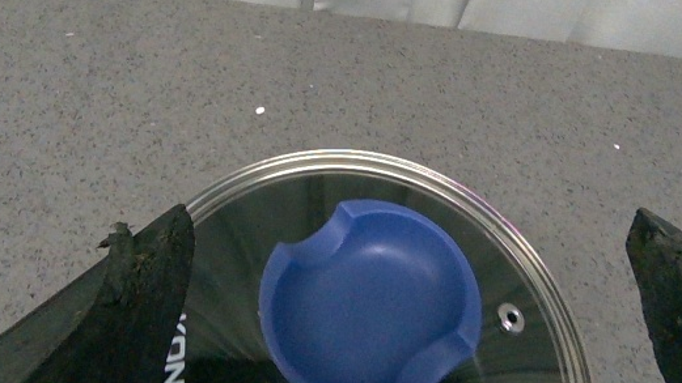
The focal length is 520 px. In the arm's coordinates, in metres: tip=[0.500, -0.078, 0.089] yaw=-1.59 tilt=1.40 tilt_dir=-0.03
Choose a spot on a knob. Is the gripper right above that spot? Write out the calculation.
Knob: at (372, 306)
Spot straight below the gripper: (373, 354)
Gap right in the picture: about 0.000 m
Gap up in the picture: about 0.012 m
Picture right, in the arm's axes = (cos(yaw), sin(yaw)) = (cos(-1.59), sin(-1.59)) = (-0.019, -1.000)
Picture up, in the arm's axes = (-sin(yaw), cos(yaw)) = (1.000, -0.019)
Move = gap right * picture right + gap up * picture up = 0.000 * (-0.019, -1.000) + 0.012 * (1.000, -0.019) = (0.012, 0.000) m
Target = tip + move = (0.500, -0.078) + (0.012, 0.000) = (0.512, -0.078) m
Length of the move = sqrt(0.012^2 + 0.000^2) = 0.012 m
Lined up (within 0.02 m)? 0.012 < 0.02, so yes
